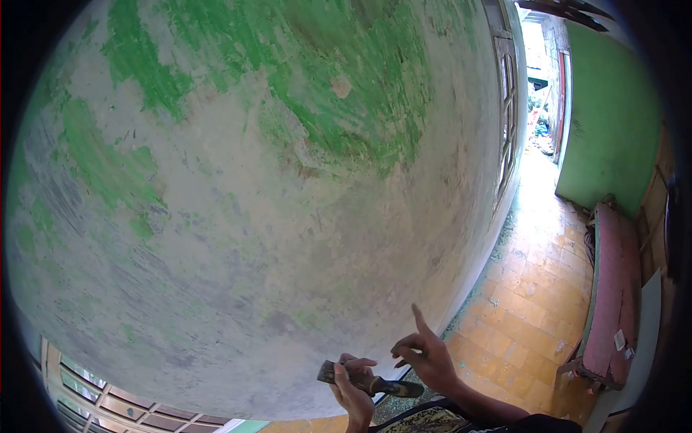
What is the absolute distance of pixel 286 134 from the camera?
0.612 ft

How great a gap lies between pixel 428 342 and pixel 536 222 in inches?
96.85

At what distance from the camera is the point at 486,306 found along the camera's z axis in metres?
1.526

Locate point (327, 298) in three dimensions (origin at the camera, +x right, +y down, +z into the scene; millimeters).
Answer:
(-24, 106, 318)

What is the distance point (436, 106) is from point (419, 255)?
12.76 inches

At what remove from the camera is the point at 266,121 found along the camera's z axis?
0.169 meters

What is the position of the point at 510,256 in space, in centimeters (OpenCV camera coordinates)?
(163.9, 28.3, 171.7)

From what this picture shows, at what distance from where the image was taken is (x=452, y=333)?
4.887 feet

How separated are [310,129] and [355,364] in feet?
1.054

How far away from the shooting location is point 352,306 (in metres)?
0.375

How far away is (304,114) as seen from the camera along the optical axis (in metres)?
0.190

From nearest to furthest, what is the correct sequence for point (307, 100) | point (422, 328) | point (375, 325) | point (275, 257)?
point (307, 100)
point (275, 257)
point (422, 328)
point (375, 325)

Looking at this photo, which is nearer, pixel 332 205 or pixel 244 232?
pixel 244 232

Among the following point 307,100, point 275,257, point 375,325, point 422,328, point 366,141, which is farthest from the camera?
point 375,325

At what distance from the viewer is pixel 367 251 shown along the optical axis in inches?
13.32

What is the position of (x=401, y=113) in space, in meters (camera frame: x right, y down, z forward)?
(0.082, -0.161, 0.277)

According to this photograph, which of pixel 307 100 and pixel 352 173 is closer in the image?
pixel 307 100

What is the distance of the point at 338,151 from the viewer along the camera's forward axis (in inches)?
9.22

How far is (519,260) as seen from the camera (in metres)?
1.635

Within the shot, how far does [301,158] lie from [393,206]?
181mm

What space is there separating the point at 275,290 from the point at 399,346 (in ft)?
0.763

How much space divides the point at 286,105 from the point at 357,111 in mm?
90

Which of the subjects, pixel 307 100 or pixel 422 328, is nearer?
pixel 307 100
